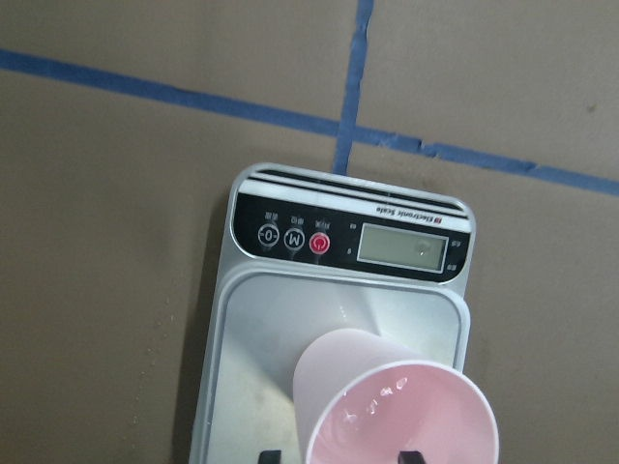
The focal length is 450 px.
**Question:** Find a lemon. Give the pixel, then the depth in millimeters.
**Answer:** I can't spot any lemon.

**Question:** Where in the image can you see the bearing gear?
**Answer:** I'd need a view that shows the bearing gear, and this one doesn't.

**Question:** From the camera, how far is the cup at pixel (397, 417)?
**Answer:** About 220 millimetres.

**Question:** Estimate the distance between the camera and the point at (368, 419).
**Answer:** About 224 millimetres from the camera.

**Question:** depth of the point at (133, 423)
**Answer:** About 263 millimetres.

